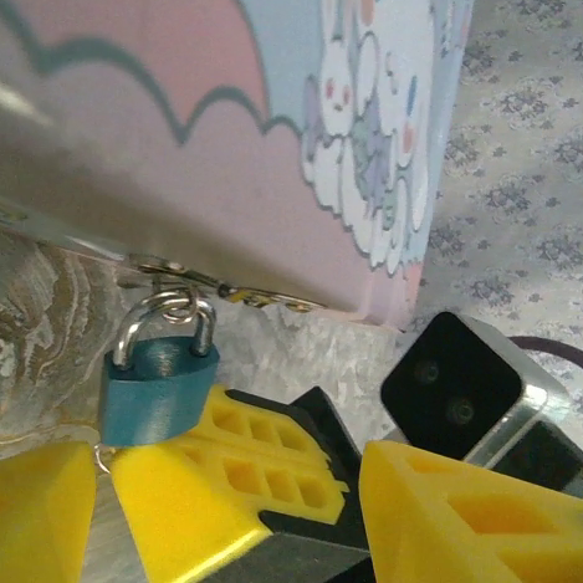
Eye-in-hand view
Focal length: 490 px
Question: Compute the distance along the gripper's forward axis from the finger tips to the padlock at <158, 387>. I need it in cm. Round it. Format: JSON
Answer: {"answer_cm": 2}

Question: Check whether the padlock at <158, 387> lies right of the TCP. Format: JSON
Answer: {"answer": false}

